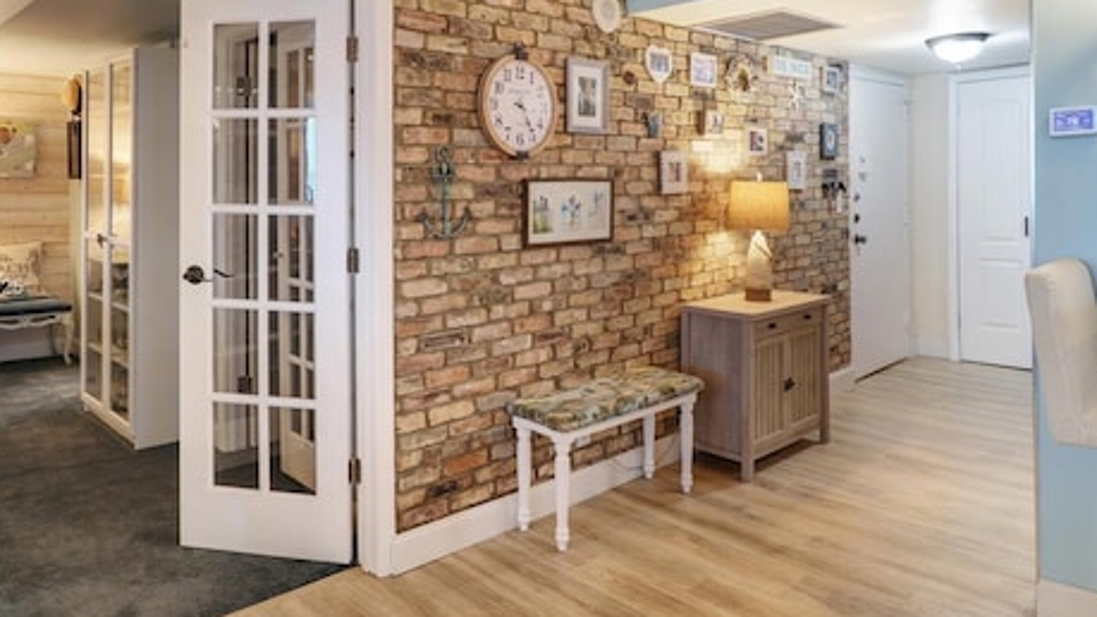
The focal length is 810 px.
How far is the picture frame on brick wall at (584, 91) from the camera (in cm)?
361.6
